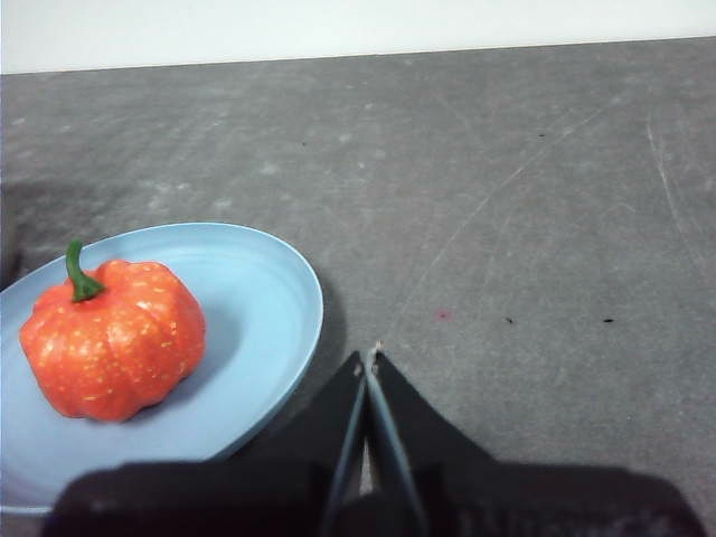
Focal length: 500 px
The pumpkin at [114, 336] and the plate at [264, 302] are ten centimetres apart.
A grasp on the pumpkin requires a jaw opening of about eight centimetres.
